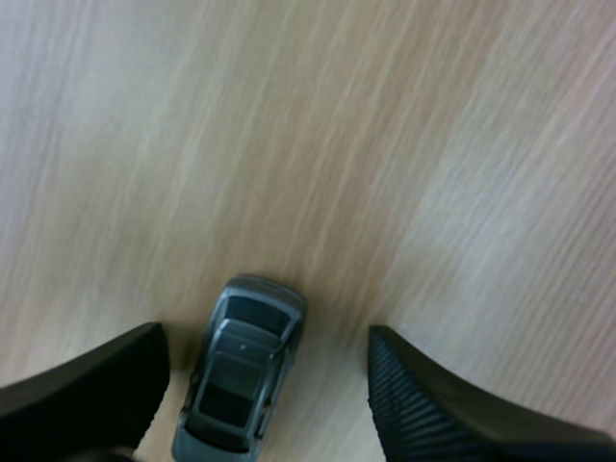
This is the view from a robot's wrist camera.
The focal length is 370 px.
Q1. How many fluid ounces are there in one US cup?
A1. Eight fluid ounces

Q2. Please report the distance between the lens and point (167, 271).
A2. ~105 mm

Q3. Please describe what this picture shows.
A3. A small toy car rests on a wood-grain surface near the two dark fingers of a gripper, which are visible at the lower edge of the image.

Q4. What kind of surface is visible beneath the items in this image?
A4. A light wood-grain surface

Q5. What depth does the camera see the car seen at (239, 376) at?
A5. ~99 mm

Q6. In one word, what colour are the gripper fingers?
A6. Black

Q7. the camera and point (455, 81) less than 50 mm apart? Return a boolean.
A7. false

